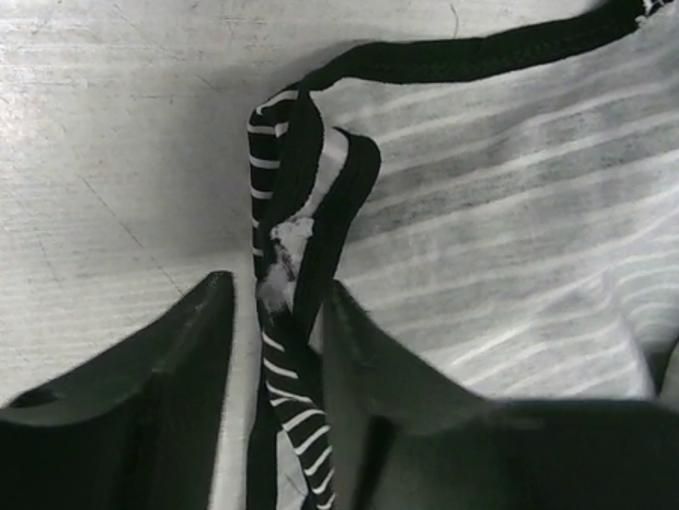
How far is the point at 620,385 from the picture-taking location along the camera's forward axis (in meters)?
0.223

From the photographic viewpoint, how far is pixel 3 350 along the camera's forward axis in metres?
0.166

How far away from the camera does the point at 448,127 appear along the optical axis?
170 mm

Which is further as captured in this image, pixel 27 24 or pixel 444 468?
pixel 27 24

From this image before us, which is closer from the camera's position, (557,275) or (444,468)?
(444,468)

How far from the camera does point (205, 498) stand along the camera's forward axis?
0.111 m

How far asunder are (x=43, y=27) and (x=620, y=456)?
0.138 m

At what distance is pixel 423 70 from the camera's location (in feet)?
0.516

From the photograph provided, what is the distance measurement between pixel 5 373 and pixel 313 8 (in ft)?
0.446

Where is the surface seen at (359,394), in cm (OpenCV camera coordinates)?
(0.3, 1.9, 8.1)

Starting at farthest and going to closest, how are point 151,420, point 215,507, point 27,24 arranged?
point 215,507
point 27,24
point 151,420

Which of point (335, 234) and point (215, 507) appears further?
point (215, 507)

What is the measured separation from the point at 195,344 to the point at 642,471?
0.075 meters

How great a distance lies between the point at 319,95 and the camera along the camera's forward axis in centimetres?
15.4

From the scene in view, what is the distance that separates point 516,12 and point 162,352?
0.129 meters

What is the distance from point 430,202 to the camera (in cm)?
16.9

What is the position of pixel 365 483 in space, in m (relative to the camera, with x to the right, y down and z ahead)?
(0.002, 0.019, 0.051)

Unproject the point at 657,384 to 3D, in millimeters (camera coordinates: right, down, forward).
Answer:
(121, 49, 238)

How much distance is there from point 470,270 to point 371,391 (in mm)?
97

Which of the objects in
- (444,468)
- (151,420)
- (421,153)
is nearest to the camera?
(444,468)

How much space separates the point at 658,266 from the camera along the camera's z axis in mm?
226

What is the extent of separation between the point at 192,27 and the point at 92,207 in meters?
0.054

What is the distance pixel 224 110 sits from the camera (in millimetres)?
149
